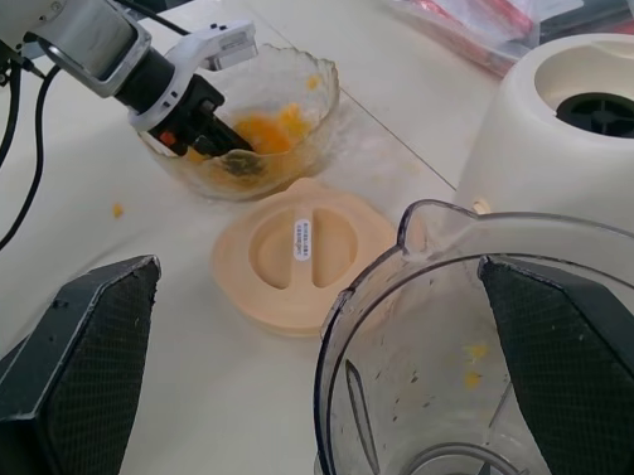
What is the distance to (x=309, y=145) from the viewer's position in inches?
15.79

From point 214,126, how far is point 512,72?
0.691 feet

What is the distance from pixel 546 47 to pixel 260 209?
0.218 meters

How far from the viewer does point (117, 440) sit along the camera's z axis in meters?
0.074

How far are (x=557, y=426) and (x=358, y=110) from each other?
452 mm

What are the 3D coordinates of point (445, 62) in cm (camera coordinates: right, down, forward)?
(13.6, -18.7, 54.1)

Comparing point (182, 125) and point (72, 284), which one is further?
point (182, 125)

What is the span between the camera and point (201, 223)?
0.416 meters

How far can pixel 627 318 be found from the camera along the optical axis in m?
0.072

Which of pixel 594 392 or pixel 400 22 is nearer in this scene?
pixel 594 392

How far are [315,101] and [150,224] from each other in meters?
0.191

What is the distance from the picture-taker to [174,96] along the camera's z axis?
13.81 inches

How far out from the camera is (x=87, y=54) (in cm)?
31.1

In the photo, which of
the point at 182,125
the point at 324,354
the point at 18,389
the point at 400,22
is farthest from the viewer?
the point at 400,22

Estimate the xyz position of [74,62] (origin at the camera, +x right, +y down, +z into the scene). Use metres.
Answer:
(-0.155, -0.113, 0.310)

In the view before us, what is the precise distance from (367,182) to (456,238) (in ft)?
0.877

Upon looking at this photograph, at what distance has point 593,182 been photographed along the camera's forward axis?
0.248 metres

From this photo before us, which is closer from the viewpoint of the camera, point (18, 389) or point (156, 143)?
point (18, 389)

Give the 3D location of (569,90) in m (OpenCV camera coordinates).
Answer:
(0.142, -0.084, 0.291)

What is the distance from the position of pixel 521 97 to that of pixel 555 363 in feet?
0.723

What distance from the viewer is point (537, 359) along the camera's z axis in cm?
8.3

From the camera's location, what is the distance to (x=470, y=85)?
1.685ft

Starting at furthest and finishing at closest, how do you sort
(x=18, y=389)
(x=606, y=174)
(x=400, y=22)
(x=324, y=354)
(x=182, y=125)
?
(x=400, y=22)
(x=182, y=125)
(x=606, y=174)
(x=324, y=354)
(x=18, y=389)
